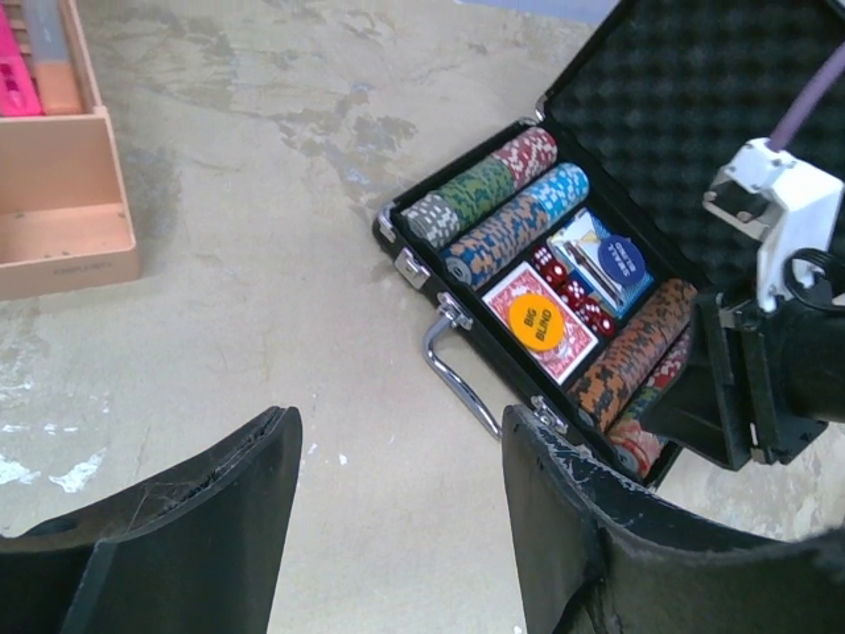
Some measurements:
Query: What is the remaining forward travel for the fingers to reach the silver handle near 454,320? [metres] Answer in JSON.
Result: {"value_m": 0.204}
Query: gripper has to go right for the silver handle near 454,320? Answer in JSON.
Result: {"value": true}
